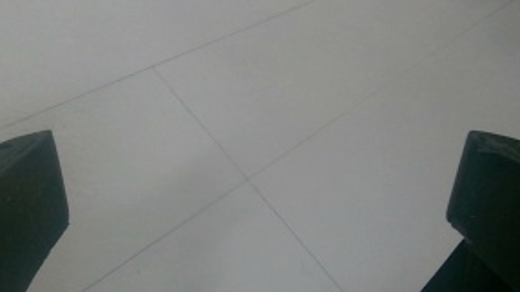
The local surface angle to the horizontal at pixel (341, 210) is 0°.
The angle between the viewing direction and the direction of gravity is 38°.
